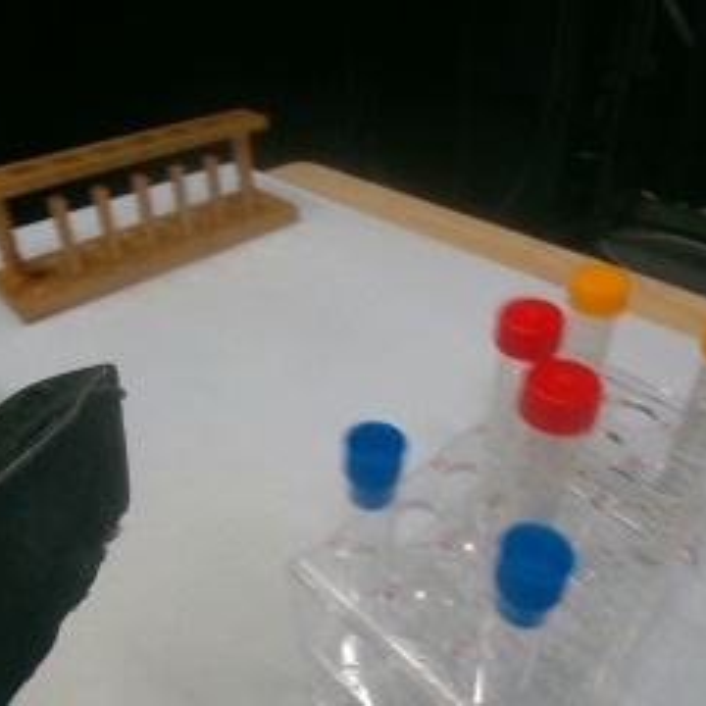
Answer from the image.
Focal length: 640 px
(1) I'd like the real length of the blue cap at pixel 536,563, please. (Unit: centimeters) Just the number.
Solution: 2.1
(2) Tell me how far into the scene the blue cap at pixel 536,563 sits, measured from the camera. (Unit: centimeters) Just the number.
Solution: 13.3
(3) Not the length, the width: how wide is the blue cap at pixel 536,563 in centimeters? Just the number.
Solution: 1.4
